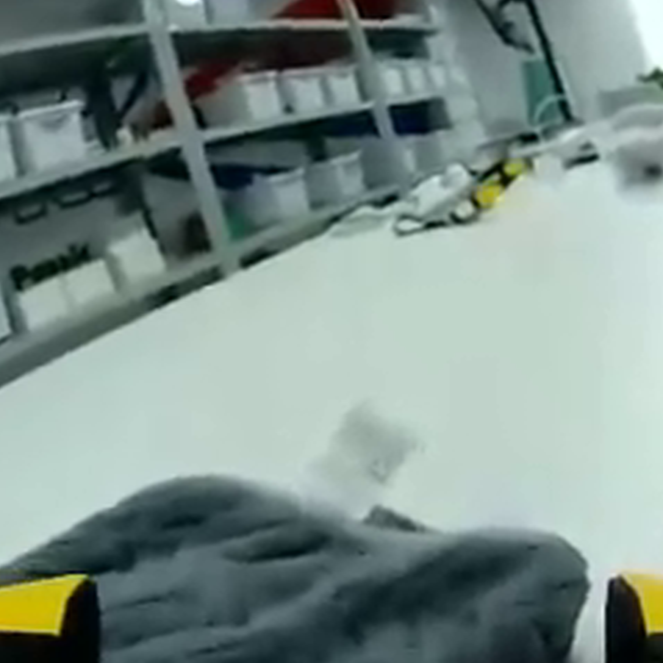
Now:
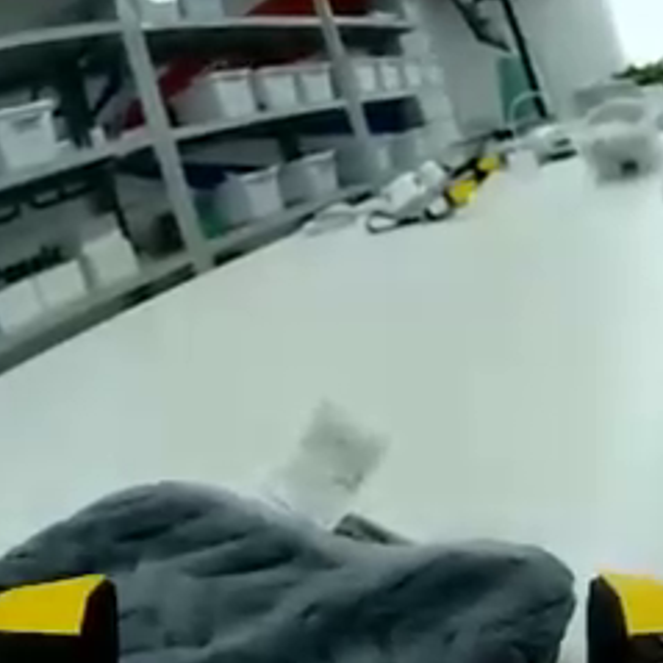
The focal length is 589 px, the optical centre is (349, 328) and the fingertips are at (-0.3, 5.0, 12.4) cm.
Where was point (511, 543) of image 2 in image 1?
[530, 530]
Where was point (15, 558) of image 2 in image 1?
[57, 546]
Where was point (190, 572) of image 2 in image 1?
[228, 558]
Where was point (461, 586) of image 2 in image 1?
[483, 571]
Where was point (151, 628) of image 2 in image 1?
[192, 609]
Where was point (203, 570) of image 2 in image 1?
[241, 555]
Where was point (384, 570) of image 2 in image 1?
[411, 556]
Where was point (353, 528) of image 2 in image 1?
[382, 518]
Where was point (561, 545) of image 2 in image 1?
[577, 535]
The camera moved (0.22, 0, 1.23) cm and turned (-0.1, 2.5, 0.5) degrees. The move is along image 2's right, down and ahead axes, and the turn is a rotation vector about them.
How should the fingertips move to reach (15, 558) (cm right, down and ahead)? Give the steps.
Match in image 1: (57, 546)
Lens distortion: too large to triangulate
Estimated depth ≈ 17.0 cm
Right of the camera ≈ -11.7 cm
Down from the camera ≈ 8.1 cm
Offset = (right, down, depth) − fingertips = (-11.7, 8.1, 17.0) − (-0.3, 5.0, 12.4) = (-11.4, 3.1, 4.6) cm
Is that point where the fingertips would close? no
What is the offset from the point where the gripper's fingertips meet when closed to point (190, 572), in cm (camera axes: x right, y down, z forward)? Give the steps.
Match in image 1: (228, 558)
Lens distortion: too large to triangulate
Estimated depth ≈ 16.3 cm
Right of the camera ≈ -4.8 cm
Down from the camera ≈ 7.4 cm
Offset = (right, down, depth) − fingertips = (-4.8, 7.4, 16.3) − (-0.3, 5.0, 12.4) = (-4.5, 2.4, 3.9) cm
Is that point where the fingertips would close? no
